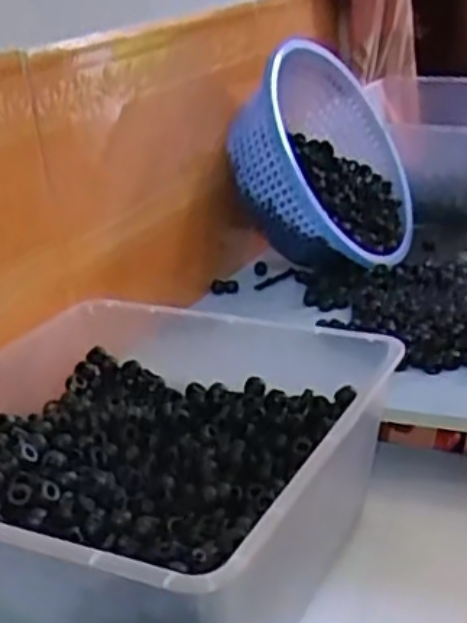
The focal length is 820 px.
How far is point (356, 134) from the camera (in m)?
0.952
